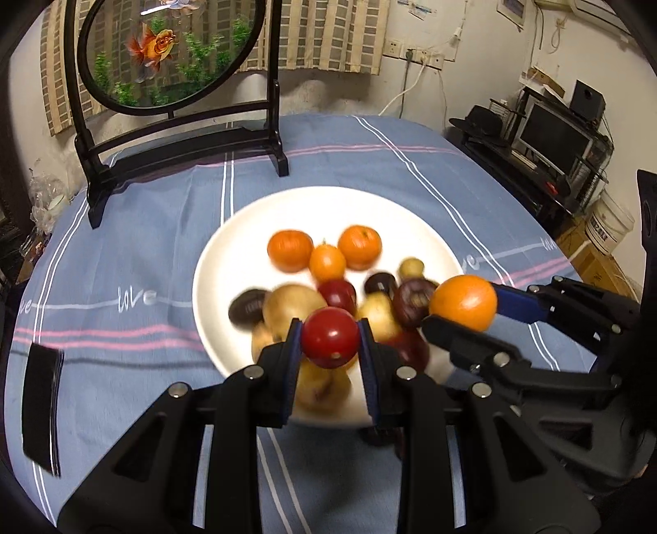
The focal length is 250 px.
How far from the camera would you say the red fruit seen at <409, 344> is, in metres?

Maybe 0.167 m.

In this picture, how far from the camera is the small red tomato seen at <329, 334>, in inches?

Somewhere near 3.9 in.

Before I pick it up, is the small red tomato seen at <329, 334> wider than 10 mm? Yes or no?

Yes

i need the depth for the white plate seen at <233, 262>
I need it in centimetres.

Maybe 23.6 cm.

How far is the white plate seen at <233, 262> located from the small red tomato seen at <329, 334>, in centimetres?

Roughly 16.7 cm.

